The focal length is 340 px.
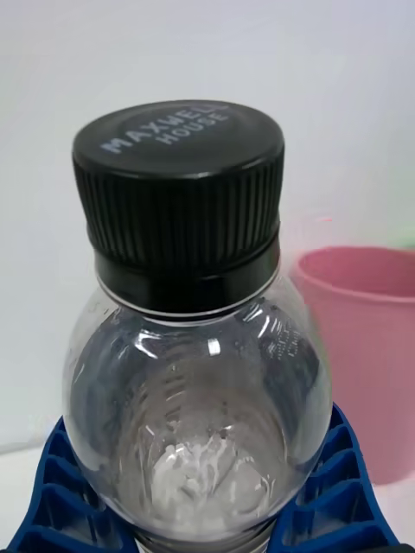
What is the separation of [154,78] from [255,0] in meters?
0.123

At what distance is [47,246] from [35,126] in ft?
0.380

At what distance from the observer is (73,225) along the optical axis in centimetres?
35.3

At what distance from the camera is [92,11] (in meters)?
0.295

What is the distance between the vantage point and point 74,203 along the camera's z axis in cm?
34.5

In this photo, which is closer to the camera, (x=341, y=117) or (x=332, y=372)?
(x=332, y=372)

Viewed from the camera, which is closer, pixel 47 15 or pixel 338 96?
pixel 47 15

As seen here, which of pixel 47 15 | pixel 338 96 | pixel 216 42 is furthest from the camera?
pixel 338 96

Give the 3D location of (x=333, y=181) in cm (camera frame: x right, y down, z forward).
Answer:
(15.4, -11.7, 40.9)

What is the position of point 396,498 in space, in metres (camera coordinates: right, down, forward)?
(0.193, 0.224, 0.342)

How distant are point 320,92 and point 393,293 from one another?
25.0 cm

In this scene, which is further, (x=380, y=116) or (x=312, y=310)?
(x=380, y=116)

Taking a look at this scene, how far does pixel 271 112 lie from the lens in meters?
0.363

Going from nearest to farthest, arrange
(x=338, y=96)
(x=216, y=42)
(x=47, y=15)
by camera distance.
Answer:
(x=47, y=15) → (x=216, y=42) → (x=338, y=96)

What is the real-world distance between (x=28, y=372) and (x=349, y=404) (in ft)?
1.169

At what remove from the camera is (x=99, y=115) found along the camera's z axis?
0.324m

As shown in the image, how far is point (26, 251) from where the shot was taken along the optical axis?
13.77 inches

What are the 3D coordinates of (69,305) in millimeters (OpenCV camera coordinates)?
(-154, 31, 381)

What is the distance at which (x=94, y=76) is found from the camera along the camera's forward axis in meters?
0.312

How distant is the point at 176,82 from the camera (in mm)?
331

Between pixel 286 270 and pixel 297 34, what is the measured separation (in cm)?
25.5

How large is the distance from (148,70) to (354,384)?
0.360 m

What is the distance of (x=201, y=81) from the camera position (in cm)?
33.6
